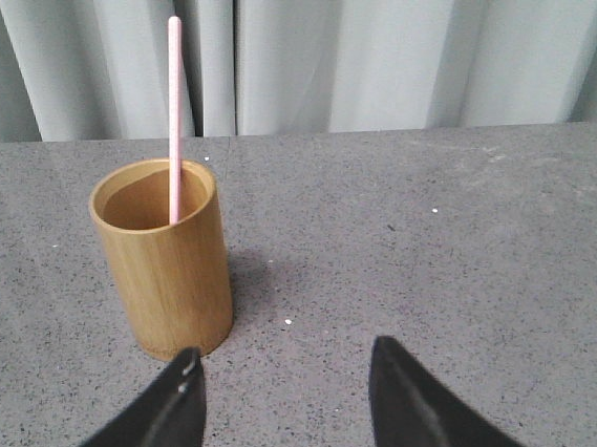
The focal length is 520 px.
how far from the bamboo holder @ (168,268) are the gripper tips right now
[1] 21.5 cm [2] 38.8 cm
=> [1] 21.5 cm
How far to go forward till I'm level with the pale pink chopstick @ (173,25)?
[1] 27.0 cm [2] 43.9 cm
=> [1] 27.0 cm
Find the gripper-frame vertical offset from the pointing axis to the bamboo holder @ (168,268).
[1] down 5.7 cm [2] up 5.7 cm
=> [1] down 5.7 cm
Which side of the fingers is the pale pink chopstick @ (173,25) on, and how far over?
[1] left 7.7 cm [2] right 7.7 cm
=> [1] left 7.7 cm
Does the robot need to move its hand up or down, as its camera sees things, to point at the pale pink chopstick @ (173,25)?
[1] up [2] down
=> [1] up
